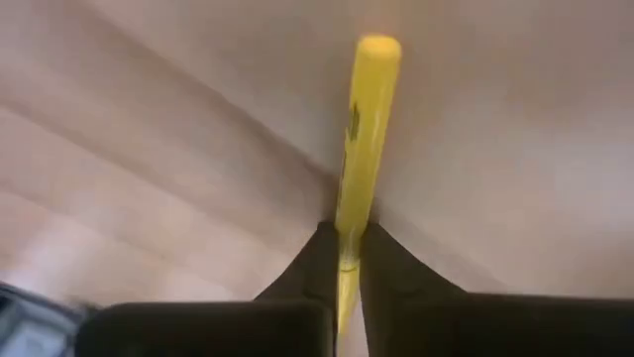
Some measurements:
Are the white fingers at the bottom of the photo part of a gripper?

Probably, but they're black, not white.

I need to know: is point <579, 172> over 0.2 metres from the camera? Reply YES or NO.

NO

Please report the distance between the lens and the yellow marker at <362, 149>. (in metres) Number only.

0.077

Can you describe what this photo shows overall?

A slim yellow stick-shaped object is between the dark fingers of a gripper, above a blurry beige and brownish surface with diagonal bands. Part of a dark-edged object with a grey area shows in the bottom left corner. The picture is blurry, so fine details are hard to make out.

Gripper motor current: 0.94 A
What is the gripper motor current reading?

0.94 A

Is point <341, 178> out past 0.038 metres from the camera? Reply YES or NO.

YES

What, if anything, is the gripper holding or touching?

It appears to be holding a thin yellow stick-shaped object between its fingers.

